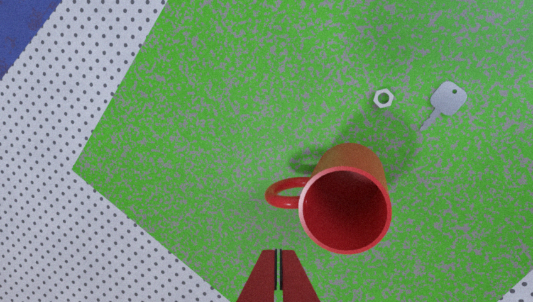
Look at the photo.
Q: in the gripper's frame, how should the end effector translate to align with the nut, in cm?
right by 10.0, up by 5.4
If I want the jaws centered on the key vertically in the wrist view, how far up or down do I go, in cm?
up by 5.5
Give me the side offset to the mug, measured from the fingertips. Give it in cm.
right by 6.2
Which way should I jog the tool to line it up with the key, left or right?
right
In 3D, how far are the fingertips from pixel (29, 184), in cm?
43.2
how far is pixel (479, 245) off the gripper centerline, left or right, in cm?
right by 18.9
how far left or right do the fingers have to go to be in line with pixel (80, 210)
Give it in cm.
left by 23.6
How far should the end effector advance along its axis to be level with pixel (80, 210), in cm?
28.7
